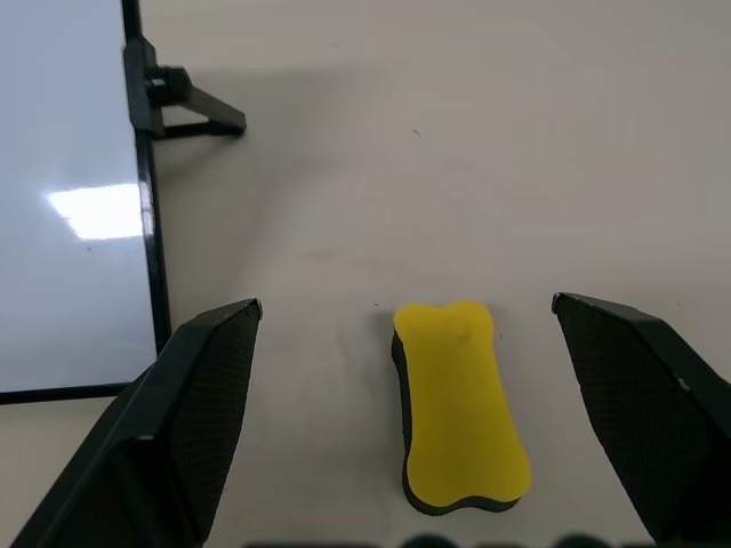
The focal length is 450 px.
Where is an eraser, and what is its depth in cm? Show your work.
Location: (458, 401)
Opposite edges: (452, 302), (470, 506)
Size in pixels = sqrt((470 - 452)**2 + (506 - 302)**2) = 205 px
Physical size ~ 7.4 cm
Distance from the camera = focal length * physical size / size in pixels = 450 * 7.4 / 205 = 16.2 cm
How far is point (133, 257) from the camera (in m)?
0.169
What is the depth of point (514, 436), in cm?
16.1
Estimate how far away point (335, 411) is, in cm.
18.6
